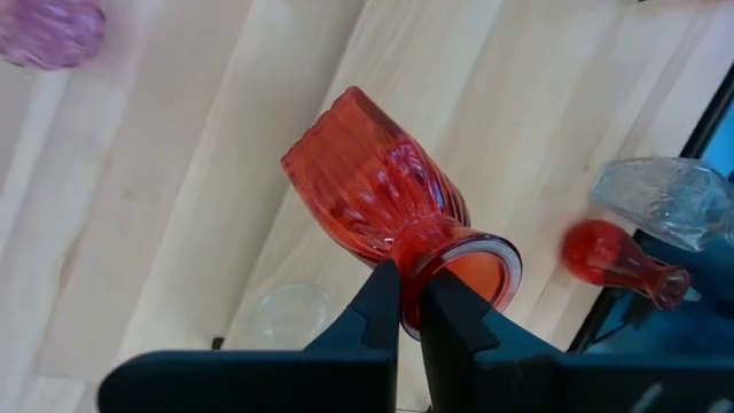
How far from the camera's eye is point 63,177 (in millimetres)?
240

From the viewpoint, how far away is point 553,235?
393mm

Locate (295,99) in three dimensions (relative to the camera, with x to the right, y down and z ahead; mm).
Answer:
(-55, -81, 272)

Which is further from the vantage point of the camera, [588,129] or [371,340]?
[588,129]

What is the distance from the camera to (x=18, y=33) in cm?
18.6

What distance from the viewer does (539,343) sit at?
0.200ft

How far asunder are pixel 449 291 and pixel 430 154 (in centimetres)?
20.2

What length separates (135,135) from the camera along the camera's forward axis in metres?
0.247

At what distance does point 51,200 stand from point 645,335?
23.00 inches

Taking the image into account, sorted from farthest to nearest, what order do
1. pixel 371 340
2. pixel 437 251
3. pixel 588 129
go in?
pixel 588 129, pixel 437 251, pixel 371 340

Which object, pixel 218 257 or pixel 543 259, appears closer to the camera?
pixel 218 257

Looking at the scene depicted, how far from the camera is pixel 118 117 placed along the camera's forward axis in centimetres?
24.0

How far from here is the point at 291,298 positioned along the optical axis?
0.272 metres

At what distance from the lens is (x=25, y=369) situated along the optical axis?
0.267 metres

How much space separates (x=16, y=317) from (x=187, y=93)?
0.642ft

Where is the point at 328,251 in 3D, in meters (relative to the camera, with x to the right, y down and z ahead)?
(-0.030, 0.031, 0.271)

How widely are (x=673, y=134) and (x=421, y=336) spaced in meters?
0.472
